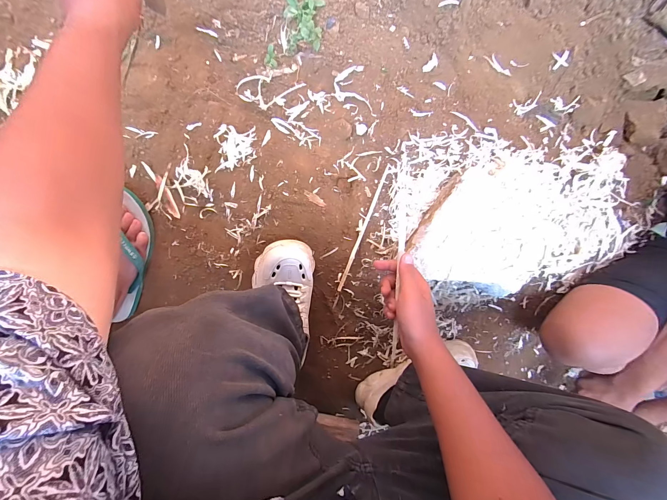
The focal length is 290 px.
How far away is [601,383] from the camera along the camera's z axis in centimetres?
61.8

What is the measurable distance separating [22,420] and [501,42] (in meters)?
0.868

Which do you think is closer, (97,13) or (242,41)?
(97,13)

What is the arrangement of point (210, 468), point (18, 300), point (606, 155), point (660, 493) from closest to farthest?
point (18, 300) < point (210, 468) < point (660, 493) < point (606, 155)

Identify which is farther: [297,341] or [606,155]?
[606,155]

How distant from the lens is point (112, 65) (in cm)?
28.2

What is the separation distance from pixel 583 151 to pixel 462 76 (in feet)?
1.000

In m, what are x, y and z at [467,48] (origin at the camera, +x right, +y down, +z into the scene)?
(0.286, -0.431, 0.611)

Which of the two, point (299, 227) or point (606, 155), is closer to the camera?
point (299, 227)

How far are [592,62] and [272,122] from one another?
76.7 centimetres

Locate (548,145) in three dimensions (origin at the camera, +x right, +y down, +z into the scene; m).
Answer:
(0.461, -0.223, 0.613)

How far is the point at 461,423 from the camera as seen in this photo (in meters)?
0.312

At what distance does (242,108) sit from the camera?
1.833ft

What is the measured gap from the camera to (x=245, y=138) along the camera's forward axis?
540mm

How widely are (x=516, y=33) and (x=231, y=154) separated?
0.655m

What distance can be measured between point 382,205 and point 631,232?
1.940ft

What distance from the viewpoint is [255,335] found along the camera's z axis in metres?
0.262

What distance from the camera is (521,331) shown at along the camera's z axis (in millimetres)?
667

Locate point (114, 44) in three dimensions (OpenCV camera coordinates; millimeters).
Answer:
(-219, -206, 287)

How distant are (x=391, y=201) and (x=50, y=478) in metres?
0.532

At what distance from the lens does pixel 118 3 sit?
11.75 inches

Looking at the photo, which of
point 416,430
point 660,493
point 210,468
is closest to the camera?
point 210,468

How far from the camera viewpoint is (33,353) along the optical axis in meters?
0.133
